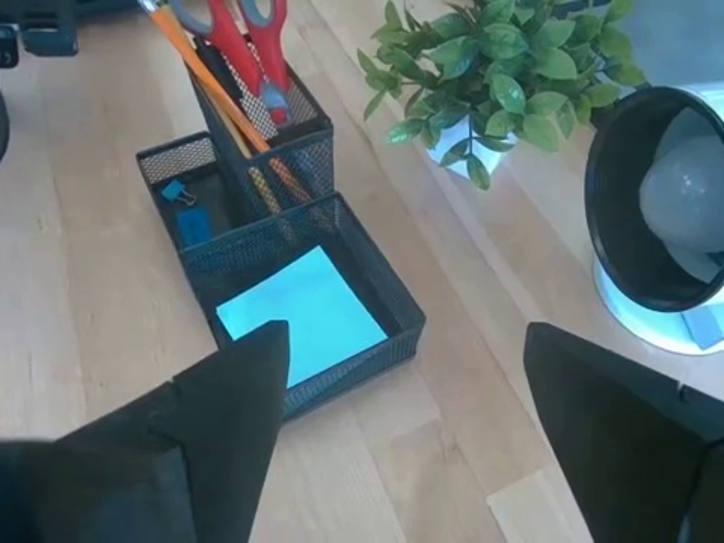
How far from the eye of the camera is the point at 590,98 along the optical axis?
0.284 m

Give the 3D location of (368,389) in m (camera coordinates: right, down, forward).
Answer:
(0.004, 0.070, 0.290)

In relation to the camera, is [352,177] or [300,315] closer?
[300,315]

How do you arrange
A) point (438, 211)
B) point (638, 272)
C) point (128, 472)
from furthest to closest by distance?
point (438, 211) → point (638, 272) → point (128, 472)

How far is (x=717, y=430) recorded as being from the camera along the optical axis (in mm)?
62

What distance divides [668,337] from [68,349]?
37.5cm

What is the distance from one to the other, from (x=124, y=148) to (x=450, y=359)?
0.983 feet

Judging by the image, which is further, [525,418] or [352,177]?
[352,177]

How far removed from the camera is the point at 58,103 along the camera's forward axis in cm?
41.4

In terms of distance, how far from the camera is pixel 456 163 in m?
0.353

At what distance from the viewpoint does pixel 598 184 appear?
0.278 m

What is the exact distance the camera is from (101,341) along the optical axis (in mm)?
300

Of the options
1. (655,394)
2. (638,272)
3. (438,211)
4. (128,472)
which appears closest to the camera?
(128,472)

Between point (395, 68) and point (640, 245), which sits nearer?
point (640, 245)

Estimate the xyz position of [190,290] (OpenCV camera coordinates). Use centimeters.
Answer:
(-11.2, 1.2, 32.1)

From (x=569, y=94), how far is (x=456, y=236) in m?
0.118

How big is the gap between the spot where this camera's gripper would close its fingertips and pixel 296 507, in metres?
0.185

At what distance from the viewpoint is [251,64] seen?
0.850 feet

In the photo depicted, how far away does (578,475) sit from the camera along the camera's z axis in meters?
0.085

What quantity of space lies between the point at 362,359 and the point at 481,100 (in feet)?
0.561

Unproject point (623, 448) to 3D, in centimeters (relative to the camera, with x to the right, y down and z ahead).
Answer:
(4.0, 2.7, 7.3)

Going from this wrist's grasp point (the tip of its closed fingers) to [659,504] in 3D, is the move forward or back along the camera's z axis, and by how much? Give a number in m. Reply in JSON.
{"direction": "back", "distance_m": 0.043}

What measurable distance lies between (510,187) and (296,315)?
19.8 centimetres

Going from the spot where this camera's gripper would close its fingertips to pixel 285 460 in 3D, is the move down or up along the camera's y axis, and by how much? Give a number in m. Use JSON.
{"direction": "down", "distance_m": 0.085}

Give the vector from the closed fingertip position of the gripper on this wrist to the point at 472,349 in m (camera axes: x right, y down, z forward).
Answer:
(0.058, 0.030, 0.198)

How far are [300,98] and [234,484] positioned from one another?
0.844ft

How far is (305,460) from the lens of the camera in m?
0.267
